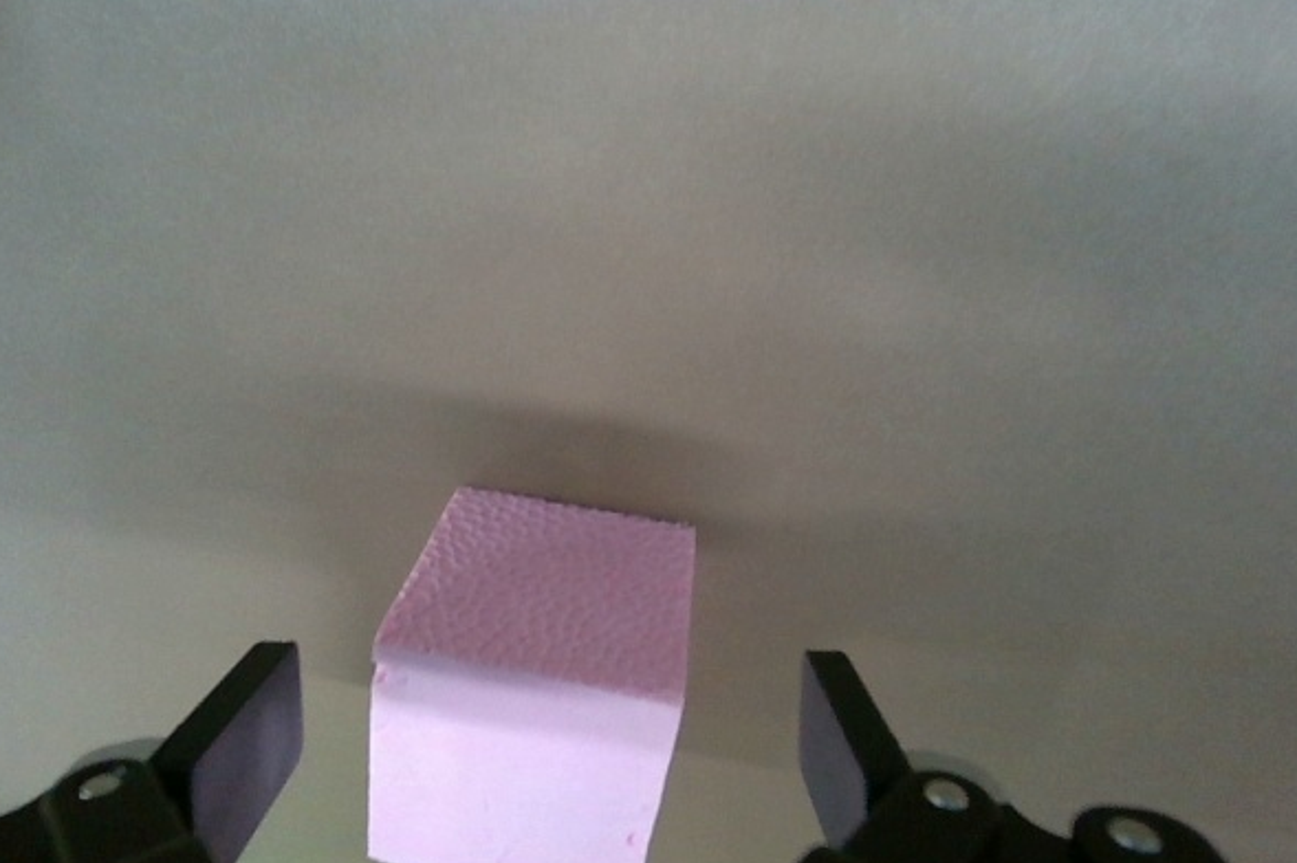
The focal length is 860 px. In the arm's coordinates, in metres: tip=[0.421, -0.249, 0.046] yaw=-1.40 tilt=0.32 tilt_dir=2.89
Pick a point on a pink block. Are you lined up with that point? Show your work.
Pink block: pixel (533, 637)
Spot straight below the gripper: (552, 695)
Gap right in the picture: about -0.005 m
Gap up in the picture: about 0.009 m
Picture right, in the arm's axes = (cos(yaw), sin(yaw)) = (cos(-1.40), sin(-1.40)) = (0.170, -0.985)
Picture up, in the arm's axes = (-sin(yaw), cos(yaw)) = (0.985, 0.170)
Move = gap right * picture right + gap up * picture up = -0.005 * (0.170, -0.985) + 0.009 * (0.985, 0.170) = (0.008, 0.006) m
New position = tip + move = (0.421, -0.249) + (0.008, 0.006) = (0.429, -0.243) m
Distance to move = sqrt(0.008^2 + 0.006^2) = 0.010 m
Lined up (within 0.02 m)? 0.010 < 0.02, so yes
